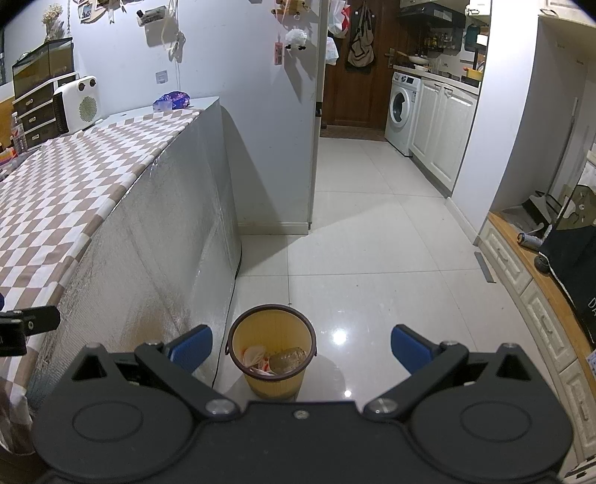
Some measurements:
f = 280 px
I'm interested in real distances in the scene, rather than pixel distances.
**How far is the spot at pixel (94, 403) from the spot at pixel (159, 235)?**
0.531 meters

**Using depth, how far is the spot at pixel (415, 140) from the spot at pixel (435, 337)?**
1.968 meters

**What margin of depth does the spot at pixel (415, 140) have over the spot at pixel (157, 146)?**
1.813 meters

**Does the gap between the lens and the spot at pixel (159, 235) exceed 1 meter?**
No

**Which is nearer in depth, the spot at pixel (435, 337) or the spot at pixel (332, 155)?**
The spot at pixel (435, 337)

